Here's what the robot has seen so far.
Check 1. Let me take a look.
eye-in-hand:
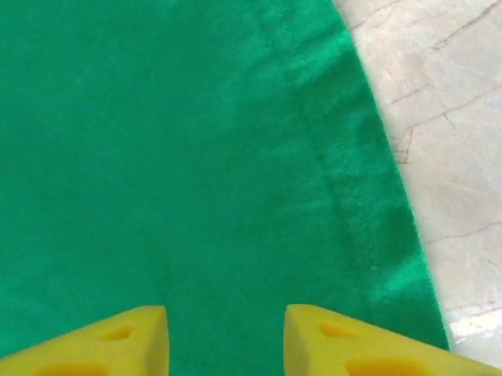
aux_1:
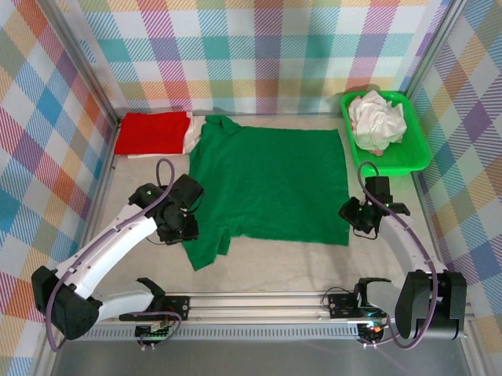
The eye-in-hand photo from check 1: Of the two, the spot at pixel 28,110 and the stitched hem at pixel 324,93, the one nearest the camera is the stitched hem at pixel 324,93.
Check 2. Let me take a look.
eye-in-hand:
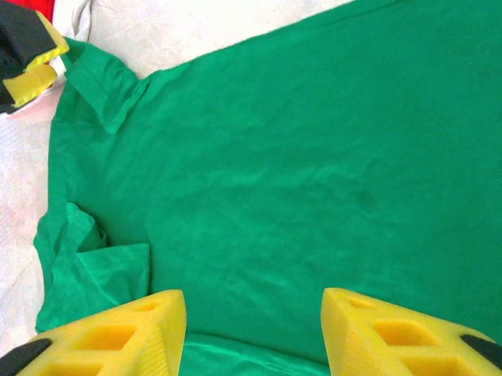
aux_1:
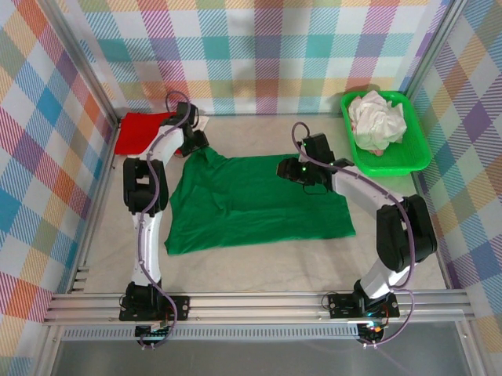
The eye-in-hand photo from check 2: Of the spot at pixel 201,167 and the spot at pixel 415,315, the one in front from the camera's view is the spot at pixel 415,315.
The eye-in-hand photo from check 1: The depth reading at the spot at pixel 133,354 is 0.072m.
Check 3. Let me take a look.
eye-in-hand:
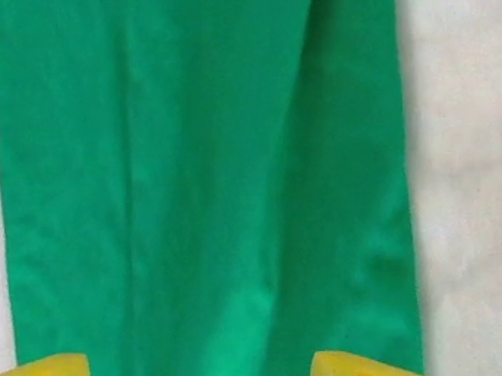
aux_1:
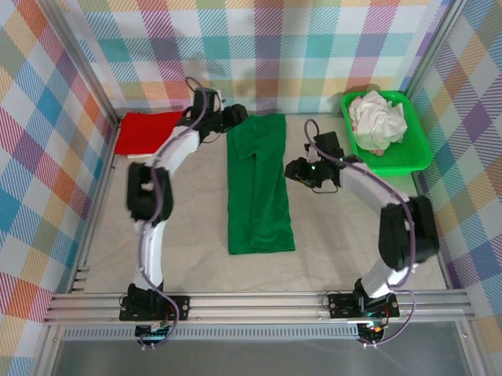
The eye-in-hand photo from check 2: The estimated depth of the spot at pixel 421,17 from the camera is 0.176m.
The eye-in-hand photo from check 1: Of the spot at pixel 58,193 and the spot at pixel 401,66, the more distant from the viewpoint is the spot at pixel 58,193.
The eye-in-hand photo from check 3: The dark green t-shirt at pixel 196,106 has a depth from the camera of 0.224m.
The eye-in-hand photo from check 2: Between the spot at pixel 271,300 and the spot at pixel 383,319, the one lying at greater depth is the spot at pixel 271,300.
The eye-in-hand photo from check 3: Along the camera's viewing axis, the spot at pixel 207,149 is 0.224m out.
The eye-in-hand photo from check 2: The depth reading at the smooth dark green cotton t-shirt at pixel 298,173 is 0.211m.
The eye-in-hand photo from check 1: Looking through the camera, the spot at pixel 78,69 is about 0.166m away.
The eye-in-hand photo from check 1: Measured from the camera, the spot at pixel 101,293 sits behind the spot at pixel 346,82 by 0.049m.
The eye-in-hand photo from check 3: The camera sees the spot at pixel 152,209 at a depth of 0.242m.
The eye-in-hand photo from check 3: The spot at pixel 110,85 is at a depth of 0.248m.
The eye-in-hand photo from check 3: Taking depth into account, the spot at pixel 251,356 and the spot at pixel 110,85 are 0.128m apart.
